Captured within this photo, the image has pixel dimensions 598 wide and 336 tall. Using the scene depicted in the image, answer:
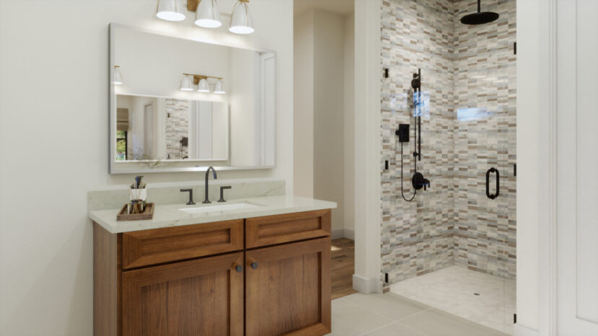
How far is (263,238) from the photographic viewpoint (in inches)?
85.9

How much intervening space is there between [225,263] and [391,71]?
90.7 inches

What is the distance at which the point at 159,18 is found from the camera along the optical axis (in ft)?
7.86

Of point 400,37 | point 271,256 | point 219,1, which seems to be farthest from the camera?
point 400,37

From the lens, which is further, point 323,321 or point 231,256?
point 323,321

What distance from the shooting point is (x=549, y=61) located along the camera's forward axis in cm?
227

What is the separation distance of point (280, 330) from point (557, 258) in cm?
171

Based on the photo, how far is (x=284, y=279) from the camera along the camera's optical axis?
2.27 meters

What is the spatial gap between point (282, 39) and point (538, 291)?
2.47 metres

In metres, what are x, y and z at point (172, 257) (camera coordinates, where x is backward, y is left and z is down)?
(-1.87, 0.63, 0.44)

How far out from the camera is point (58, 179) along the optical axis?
2082 mm

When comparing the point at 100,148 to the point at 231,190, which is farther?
the point at 231,190

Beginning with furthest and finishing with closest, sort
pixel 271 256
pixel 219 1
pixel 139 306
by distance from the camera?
pixel 219 1 > pixel 271 256 > pixel 139 306

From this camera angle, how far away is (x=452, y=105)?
13.2 feet

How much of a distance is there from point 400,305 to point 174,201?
6.43ft

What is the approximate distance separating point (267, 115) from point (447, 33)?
2.33 meters

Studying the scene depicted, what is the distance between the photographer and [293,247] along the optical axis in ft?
7.52

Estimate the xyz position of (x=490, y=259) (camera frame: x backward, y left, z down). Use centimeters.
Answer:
(-378, -191, 91)

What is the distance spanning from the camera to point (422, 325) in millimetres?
2715

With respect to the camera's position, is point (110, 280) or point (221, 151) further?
point (221, 151)

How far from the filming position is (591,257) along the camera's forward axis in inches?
83.7

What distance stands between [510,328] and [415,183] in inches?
55.2

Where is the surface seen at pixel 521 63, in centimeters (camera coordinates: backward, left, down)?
(-242, -143, -67)
